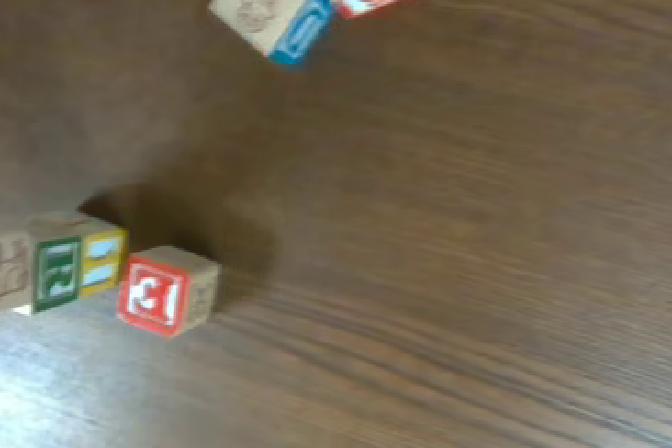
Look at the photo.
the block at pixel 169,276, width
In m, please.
0.040 m
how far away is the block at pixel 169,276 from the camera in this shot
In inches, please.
9.9 in
